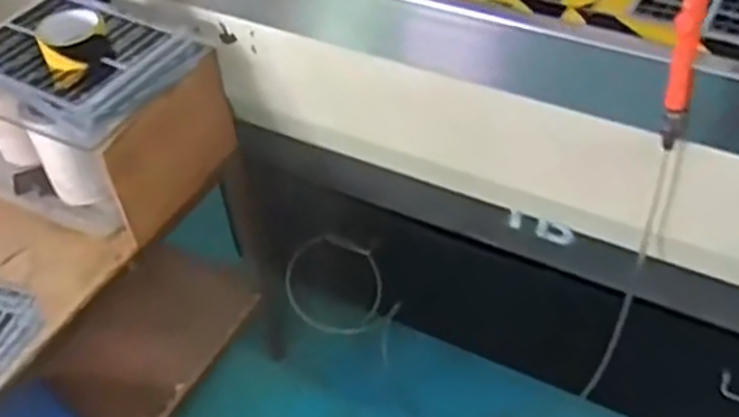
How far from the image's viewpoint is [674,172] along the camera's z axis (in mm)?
911

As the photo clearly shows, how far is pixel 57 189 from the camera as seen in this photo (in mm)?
1181

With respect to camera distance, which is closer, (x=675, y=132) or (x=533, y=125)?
(x=675, y=132)

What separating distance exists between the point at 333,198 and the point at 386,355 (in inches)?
13.77

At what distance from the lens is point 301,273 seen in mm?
1551

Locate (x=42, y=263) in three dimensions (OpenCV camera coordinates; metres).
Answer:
(-0.472, 0.080, 1.147)

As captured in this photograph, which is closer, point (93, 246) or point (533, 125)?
point (533, 125)

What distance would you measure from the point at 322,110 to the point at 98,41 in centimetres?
33.2

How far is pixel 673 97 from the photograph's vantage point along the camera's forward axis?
0.846 m

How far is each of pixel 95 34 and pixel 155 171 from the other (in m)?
0.207

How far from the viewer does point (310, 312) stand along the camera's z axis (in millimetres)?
1565

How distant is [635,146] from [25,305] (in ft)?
2.706

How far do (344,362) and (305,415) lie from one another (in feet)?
0.417

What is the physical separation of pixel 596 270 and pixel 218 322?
69.4cm

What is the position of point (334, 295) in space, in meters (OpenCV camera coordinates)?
(-0.070, 0.172, 1.577)

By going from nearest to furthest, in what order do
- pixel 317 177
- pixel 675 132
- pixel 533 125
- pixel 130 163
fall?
pixel 675 132
pixel 533 125
pixel 130 163
pixel 317 177

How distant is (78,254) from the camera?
3.759 feet

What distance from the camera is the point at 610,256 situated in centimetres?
115.8

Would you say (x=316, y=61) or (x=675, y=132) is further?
(x=316, y=61)

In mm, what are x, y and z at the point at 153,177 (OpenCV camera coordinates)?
(-313, -45, 1143)

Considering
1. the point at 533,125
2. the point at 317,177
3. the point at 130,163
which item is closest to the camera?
the point at 533,125

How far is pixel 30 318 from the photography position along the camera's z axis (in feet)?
3.498

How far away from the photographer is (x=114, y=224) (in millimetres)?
1155
